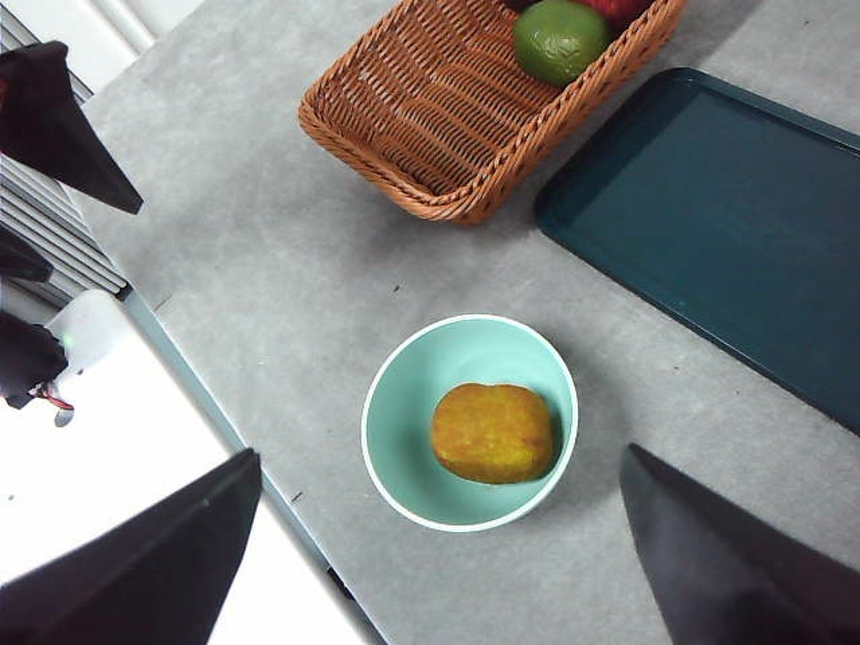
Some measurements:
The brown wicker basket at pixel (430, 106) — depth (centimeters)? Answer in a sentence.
The camera sees the brown wicker basket at a depth of 50.2 centimetres.

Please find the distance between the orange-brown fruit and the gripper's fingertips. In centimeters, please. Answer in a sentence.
Measured at the fingertips, my distance to the orange-brown fruit is 20.6 centimetres.

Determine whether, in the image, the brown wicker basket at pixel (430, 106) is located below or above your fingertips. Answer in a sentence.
In the image, the brown wicker basket at pixel (430, 106) is above the fingertips.

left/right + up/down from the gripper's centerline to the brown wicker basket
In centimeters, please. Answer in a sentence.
To point right at the brown wicker basket, I need to shift 0.8 centimetres left and 5.6 centimetres up.

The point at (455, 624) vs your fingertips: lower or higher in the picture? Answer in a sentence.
In the picture, the point at (455, 624) appears lower than the fingertips.

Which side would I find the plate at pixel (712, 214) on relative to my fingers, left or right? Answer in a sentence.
From the hand's current position, the plate is to the right.

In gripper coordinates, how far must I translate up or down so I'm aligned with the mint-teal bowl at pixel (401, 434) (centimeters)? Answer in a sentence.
The TCP, moving up or down in the gripper frame to center on the mint-teal bowl at pixel (401, 434), needs to go 12.3 centimetres down.

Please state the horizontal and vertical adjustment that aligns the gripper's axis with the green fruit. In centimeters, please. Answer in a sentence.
Relative to where the gripper currently aims, the green fruit lies 8.2 centimetres right and 10.3 centimetres up.

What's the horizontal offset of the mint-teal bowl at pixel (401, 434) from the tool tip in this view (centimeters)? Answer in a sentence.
I need to move sideways to line up with the mint-teal bowl, and the move is 2.4 centimetres left.

